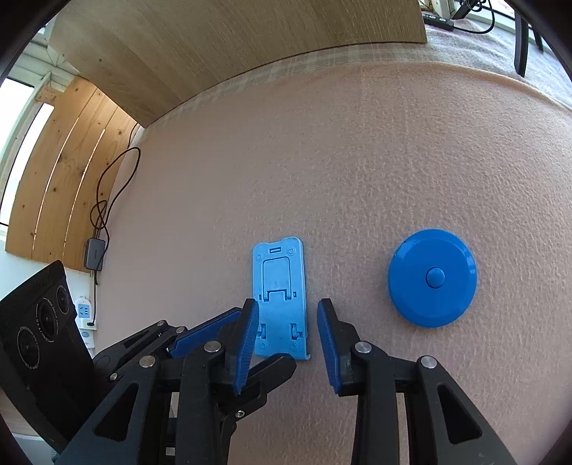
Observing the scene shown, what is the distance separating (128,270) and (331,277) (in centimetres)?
29.5

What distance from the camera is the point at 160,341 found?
118mm

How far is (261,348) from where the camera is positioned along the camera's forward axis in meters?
0.132

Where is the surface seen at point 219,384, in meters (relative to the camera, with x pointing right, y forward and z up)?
(-0.022, 0.061, -0.045)

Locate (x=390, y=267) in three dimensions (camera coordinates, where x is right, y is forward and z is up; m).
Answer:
(0.052, 0.103, -0.009)

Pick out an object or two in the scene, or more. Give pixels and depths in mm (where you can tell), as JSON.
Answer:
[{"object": "flat light-blue phone stand", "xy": [281, 303], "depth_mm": 134}, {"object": "wooden board", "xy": [232, 47]}, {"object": "pink felt table", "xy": [357, 161], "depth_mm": 134}, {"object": "round blue tape measure", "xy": [432, 278], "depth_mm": 90}]

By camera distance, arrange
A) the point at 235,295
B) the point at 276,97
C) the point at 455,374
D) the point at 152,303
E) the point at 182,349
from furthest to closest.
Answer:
1. the point at 152,303
2. the point at 276,97
3. the point at 235,295
4. the point at 182,349
5. the point at 455,374

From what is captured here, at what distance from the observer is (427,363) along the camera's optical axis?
63 mm

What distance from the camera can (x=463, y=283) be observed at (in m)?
0.082

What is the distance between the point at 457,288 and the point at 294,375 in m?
0.110

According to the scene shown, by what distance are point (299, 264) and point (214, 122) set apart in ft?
0.687

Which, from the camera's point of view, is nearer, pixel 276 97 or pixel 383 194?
pixel 383 194

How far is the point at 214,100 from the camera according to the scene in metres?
0.244

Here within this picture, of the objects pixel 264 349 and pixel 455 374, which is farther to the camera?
pixel 264 349

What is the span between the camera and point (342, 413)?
0.107 metres

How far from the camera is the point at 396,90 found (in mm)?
127

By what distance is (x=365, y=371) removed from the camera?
66 millimetres

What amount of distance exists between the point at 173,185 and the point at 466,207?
0.289 metres
